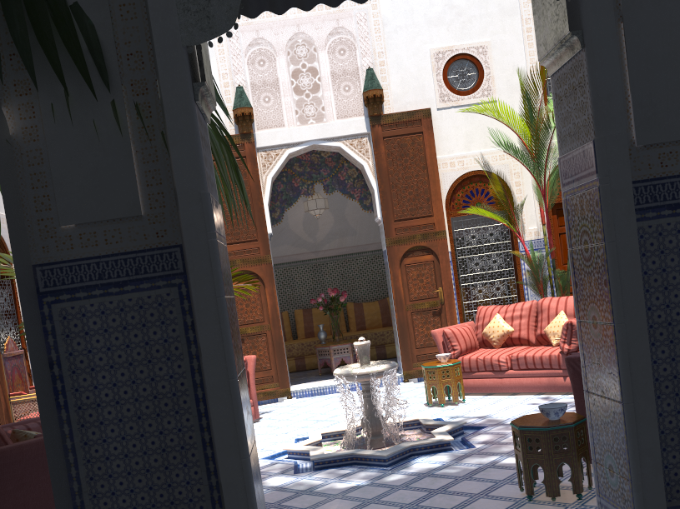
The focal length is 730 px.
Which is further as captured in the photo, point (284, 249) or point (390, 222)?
point (284, 249)

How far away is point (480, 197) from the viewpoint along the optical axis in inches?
279

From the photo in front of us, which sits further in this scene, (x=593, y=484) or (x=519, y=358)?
(x=519, y=358)

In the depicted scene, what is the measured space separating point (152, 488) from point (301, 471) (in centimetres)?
194

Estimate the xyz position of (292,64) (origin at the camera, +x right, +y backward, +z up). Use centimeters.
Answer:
(-44, -703, 174)

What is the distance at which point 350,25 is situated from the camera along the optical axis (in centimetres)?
708

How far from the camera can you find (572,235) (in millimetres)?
2327

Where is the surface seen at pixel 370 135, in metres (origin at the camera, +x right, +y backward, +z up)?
(0.28, -7.04, 1.10)

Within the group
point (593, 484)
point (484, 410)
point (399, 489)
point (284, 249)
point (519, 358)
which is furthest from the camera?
point (284, 249)

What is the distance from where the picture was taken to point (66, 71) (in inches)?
90.8

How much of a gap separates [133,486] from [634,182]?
1.87 meters

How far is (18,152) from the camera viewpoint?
7.51 feet

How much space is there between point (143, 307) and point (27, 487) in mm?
1205

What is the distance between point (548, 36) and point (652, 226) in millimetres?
677

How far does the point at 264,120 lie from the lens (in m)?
6.99

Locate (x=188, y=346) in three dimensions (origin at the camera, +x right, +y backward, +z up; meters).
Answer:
(-0.48, -2.28, -0.29)

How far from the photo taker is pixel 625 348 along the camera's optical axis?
2.07m

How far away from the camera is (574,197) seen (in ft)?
7.49

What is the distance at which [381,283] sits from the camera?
9.29 m

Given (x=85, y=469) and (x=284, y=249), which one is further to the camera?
(x=284, y=249)

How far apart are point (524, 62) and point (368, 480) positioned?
4.85 meters

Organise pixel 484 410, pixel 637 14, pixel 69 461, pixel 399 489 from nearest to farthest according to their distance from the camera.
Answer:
pixel 69 461 → pixel 637 14 → pixel 399 489 → pixel 484 410

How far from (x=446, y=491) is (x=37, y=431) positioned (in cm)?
200
